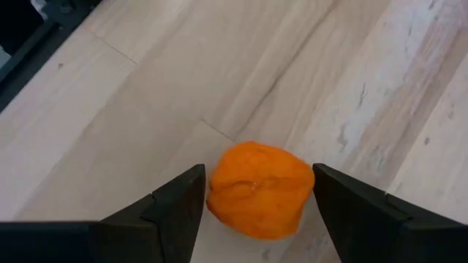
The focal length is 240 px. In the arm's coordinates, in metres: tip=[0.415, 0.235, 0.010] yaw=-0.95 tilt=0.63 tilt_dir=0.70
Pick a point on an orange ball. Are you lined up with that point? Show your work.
Orange ball: pixel (258, 188)
Spot straight below the gripper: (258, 173)
Offset right in the picture ≈ -0.001 m
Offset up in the picture ≈ -0.008 m
Picture right, in the arm's axes = (cos(yaw), sin(yaw)) = (cos(-0.95), sin(-0.95)) = (0.582, -0.813)
Picture up, in the arm's axes = (-sin(yaw), cos(yaw)) = (0.813, 0.582)
Move = offset right × picture right + offset up × picture up = -0.001 × (0.582, -0.813) + (-0.008) × (0.813, 0.582) = (-0.007, -0.004) m
New position = tip + move = (0.415, 0.235) + (-0.007, -0.004) = (0.408, 0.231) m
Length of the move = √((-0.007)² + (-0.004)²) = 0.008 m
Lined up (within 0.02 m)? 0.008 < 0.02, so yes
